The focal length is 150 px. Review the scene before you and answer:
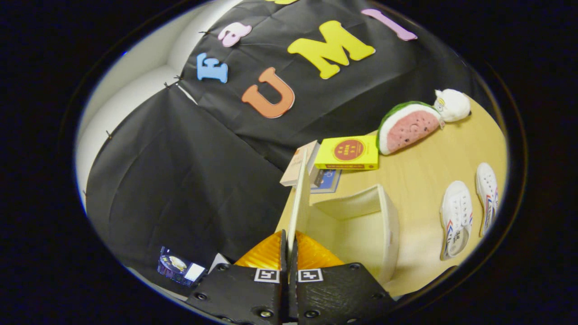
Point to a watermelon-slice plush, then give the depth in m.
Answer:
[408,126], 0.374 m

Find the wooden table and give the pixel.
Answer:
(424, 167)

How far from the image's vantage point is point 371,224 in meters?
0.351

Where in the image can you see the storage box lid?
(299, 203)

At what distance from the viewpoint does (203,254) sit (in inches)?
29.53

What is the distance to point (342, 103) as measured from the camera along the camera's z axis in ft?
2.288

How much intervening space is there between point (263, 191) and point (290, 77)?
2.998 ft

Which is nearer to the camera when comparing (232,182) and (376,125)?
(376,125)

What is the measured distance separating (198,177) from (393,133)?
1.151 m

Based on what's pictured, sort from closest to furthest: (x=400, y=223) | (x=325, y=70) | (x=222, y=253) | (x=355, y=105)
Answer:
(x=400, y=223) → (x=325, y=70) → (x=355, y=105) → (x=222, y=253)

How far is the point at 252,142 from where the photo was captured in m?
1.082

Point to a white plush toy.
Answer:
(451,104)

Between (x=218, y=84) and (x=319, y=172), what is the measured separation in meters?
1.011

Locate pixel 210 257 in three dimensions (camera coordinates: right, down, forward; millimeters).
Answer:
(-660, 840, 779)

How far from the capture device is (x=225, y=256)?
0.840m

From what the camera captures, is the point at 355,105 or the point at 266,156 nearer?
the point at 355,105

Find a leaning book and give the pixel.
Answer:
[298, 164]

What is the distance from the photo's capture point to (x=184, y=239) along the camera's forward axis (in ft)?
2.295

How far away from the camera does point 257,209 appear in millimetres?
1027

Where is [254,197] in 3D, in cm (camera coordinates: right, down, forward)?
(-28.9, 26.7, 103.8)

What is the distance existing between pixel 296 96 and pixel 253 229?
1.095 meters

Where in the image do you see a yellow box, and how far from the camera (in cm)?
[347,152], 57.1 cm

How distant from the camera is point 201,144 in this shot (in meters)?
0.912
